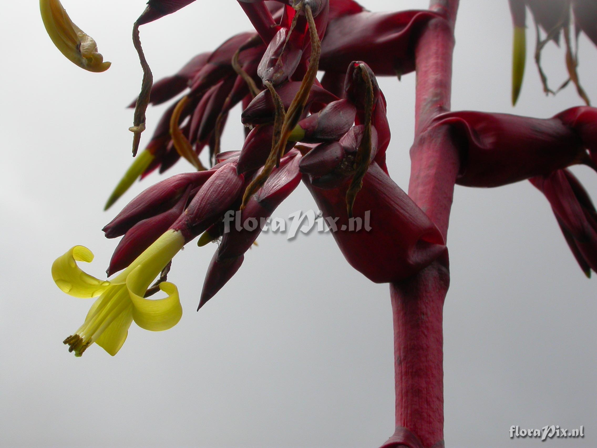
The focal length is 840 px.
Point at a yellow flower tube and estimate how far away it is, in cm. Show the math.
Position in the image: (120, 295)
Edges: (64, 341), (183, 244)
Span in the image = √((183 − 64)² + (341 − 244)²) = 154 px
Actual span ≈ 3.0 cm
Depth = focal length × actual span / span in the image = 840 × 3.0 / 154 = 16.4 cm
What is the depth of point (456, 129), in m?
0.211
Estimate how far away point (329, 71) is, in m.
0.246
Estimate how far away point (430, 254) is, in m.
0.186
